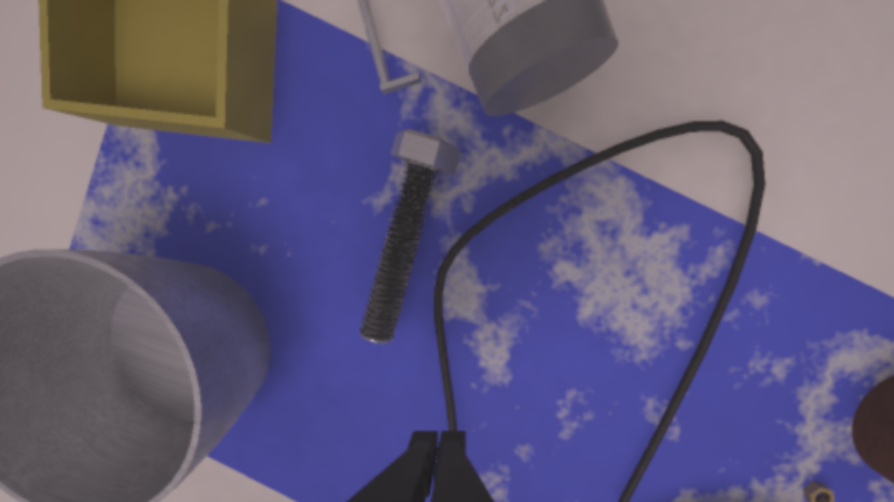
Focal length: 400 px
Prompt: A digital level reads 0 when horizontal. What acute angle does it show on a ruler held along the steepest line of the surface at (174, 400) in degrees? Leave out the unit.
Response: 0

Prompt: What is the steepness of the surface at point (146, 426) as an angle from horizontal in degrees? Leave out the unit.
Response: 76

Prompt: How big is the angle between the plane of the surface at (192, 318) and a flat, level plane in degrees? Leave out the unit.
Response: 83

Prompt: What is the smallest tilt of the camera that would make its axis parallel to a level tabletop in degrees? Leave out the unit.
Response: 80

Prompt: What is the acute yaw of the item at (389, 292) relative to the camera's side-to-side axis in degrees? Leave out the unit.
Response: 74

